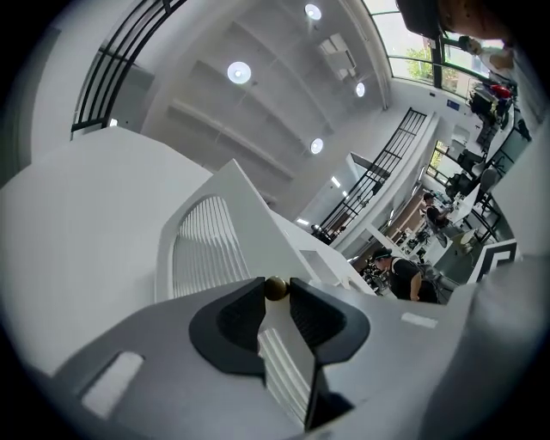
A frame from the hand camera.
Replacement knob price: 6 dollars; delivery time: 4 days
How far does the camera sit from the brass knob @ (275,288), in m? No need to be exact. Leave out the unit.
0.1
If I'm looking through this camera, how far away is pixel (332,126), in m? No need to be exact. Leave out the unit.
4.5
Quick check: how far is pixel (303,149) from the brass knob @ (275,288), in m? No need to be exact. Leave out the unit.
5.6
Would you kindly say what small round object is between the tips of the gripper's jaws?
A small gold-coloured knob
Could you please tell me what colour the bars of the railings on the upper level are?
The railing bars are black.
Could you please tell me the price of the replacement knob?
The replacement knob costs 6 dollars.
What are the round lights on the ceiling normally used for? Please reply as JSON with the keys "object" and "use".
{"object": "ceiling lights", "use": "lighting up the room"}
